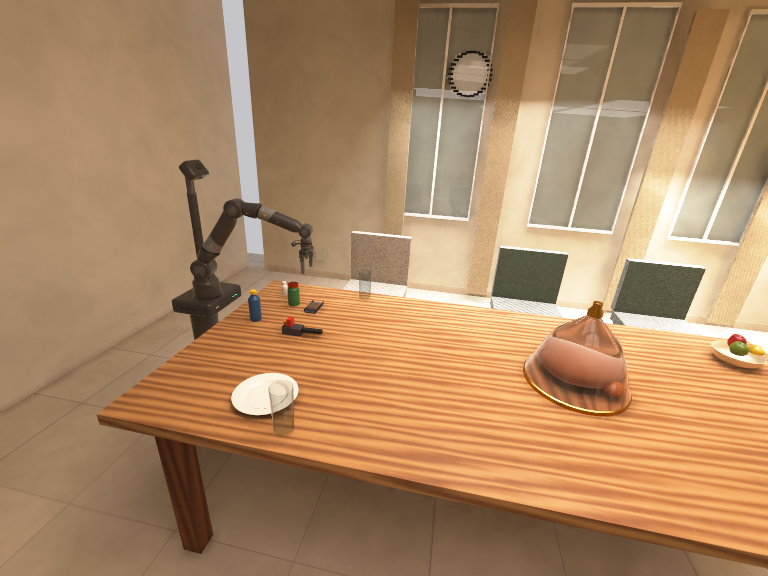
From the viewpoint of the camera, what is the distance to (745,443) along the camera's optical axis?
1378 mm

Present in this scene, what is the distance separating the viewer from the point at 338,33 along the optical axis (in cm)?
370.4

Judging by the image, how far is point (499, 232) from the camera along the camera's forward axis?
4.128 meters

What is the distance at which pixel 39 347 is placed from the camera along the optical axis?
2.529m

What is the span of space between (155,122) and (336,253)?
7.371 feet

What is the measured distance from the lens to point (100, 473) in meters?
1.982

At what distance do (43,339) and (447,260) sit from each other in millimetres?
3707

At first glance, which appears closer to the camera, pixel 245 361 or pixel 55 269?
pixel 245 361

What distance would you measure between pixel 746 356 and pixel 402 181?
120.63 inches

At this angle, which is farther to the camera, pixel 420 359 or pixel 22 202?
pixel 22 202

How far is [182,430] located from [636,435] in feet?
5.540

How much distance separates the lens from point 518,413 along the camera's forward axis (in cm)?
146.7

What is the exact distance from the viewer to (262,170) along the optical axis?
4.407 metres

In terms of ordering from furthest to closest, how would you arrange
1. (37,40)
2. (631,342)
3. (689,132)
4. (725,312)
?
(725,312), (689,132), (37,40), (631,342)

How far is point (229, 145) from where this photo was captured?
432.0cm

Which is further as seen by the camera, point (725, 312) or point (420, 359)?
point (725, 312)

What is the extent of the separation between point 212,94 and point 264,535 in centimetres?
414.4

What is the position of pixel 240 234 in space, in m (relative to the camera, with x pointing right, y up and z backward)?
(-1.886, 0.703, -4.774)

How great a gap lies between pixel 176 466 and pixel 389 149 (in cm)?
337.3

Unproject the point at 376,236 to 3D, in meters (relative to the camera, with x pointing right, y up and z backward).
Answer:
(-0.067, 0.458, -3.231)

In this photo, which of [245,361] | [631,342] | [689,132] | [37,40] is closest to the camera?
[245,361]

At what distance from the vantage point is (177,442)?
1.385 meters

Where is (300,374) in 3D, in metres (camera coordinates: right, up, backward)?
(-0.375, -0.388, -1.629)
